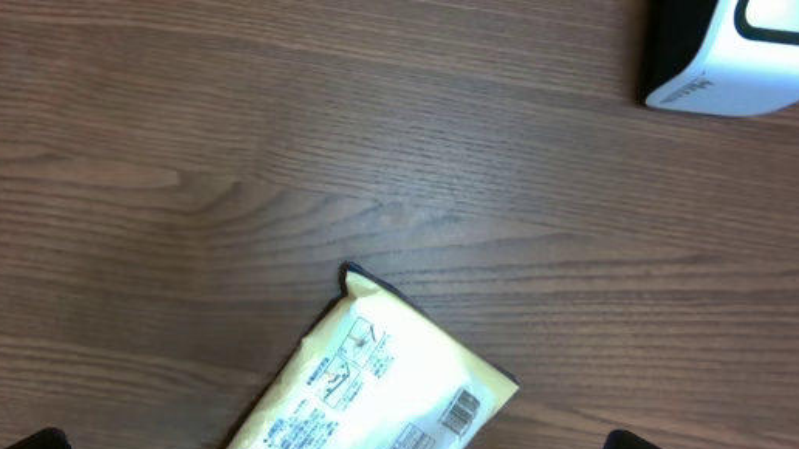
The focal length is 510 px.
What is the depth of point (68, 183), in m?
0.326
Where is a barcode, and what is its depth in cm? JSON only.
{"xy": [460, 412], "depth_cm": 31.0}
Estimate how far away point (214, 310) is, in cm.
33.7
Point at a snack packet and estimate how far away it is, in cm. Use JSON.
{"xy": [378, 403], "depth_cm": 31.8}
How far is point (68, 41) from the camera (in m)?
0.320
